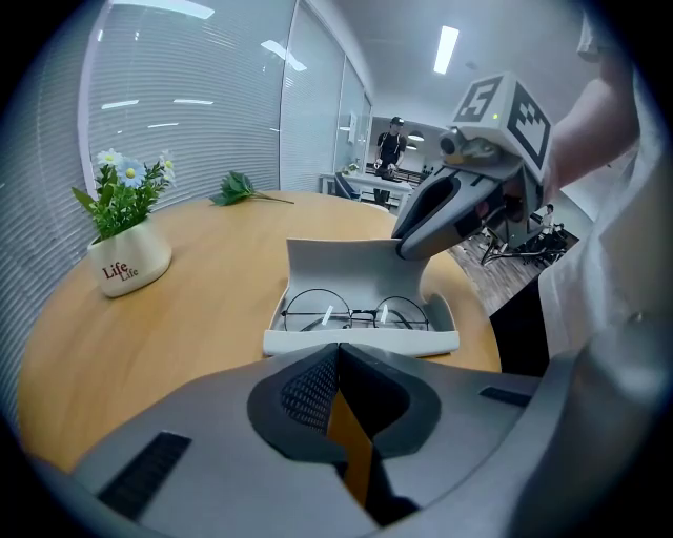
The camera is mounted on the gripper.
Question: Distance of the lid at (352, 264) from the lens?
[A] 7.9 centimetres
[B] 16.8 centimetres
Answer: [B]

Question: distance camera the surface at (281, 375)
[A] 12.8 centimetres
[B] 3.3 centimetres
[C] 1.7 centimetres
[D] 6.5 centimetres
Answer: [D]

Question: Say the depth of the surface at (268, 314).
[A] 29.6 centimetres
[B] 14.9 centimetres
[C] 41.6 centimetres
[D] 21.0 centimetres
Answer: [B]

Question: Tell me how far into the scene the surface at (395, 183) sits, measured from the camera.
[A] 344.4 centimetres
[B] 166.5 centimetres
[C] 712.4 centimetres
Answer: [B]

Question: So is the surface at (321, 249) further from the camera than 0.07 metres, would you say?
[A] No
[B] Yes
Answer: [B]

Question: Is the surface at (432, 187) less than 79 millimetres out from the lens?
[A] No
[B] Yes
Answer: [A]

